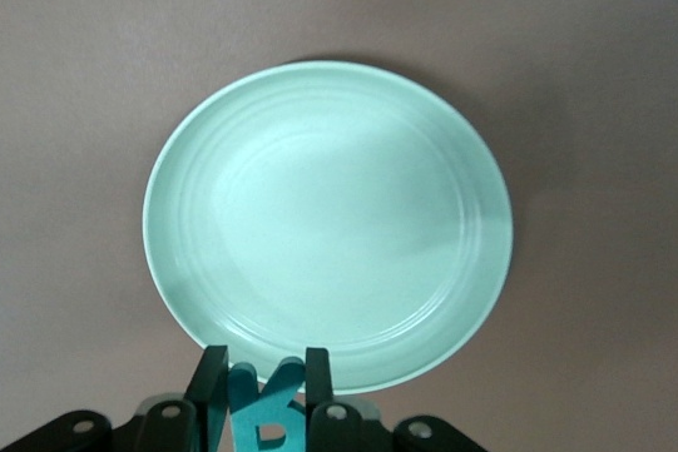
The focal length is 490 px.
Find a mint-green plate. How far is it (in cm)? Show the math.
Pixel: (326, 207)
Edge pixels: (147, 195), (509, 254)
Size in the image = √((509 − 147)² + (254 − 195)²) = 367 px
Real size ≈ 19.6 cm
Depth = focal length × real size ÷ size in the image = 490 × 19.6 ÷ 367 = 26.2 cm
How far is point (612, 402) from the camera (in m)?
0.31
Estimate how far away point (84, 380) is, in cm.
35.5
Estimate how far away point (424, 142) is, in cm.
25.3
